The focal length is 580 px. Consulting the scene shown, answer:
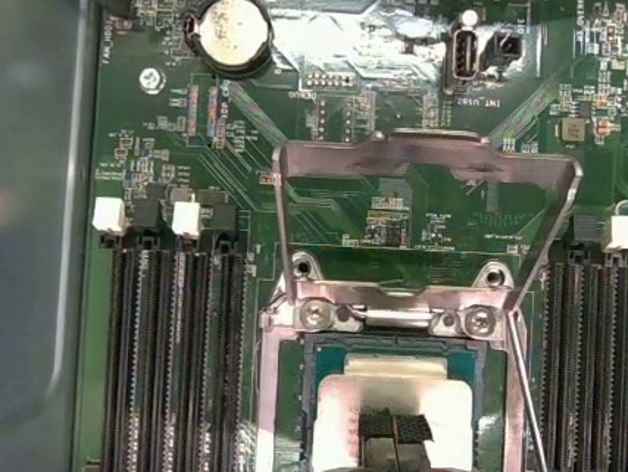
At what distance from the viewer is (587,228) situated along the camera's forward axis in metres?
0.149

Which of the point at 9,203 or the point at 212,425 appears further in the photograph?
the point at 212,425

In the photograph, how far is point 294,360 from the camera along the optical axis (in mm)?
169

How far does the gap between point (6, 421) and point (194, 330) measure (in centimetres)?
5.0

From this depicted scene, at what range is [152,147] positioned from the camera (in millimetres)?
174

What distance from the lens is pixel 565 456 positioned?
164 mm

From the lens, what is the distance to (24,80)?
0.467 feet

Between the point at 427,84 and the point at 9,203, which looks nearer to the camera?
the point at 9,203

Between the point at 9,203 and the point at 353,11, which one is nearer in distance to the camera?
the point at 9,203

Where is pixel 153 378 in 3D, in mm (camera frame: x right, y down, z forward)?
(-45, 41, 171)

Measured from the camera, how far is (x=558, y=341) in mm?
164

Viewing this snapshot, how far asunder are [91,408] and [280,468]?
57 mm

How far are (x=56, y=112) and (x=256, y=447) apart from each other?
4.25 inches

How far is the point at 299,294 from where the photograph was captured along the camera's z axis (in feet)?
0.550

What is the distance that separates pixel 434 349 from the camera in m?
0.164

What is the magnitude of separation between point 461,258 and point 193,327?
0.262 feet

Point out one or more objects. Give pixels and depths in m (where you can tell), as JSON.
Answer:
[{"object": "socket", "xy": [283, 399], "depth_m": 0.169}, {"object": "green motherboard", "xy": [330, 78], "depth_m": 0.171}, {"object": "thin wire lever", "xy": [527, 399]}, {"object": "round coin battery", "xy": [230, 34], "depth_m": 0.167}]

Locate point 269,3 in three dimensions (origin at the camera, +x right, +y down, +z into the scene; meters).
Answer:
(-0.013, -0.069, 0.172)
